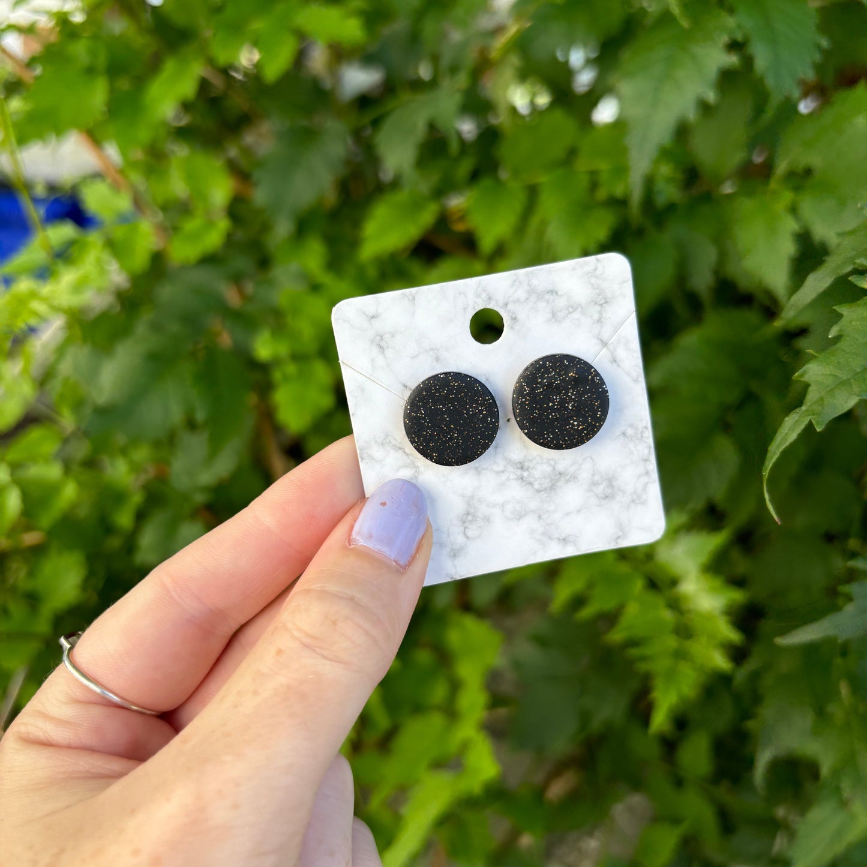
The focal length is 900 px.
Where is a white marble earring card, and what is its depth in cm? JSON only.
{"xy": [483, 381], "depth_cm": 14.5}
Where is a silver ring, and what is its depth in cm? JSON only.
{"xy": [89, 681], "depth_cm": 15.4}
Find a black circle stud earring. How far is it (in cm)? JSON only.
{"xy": [560, 401], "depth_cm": 14.1}
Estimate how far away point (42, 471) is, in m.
0.215
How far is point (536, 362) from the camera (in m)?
0.142
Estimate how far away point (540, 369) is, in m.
0.141
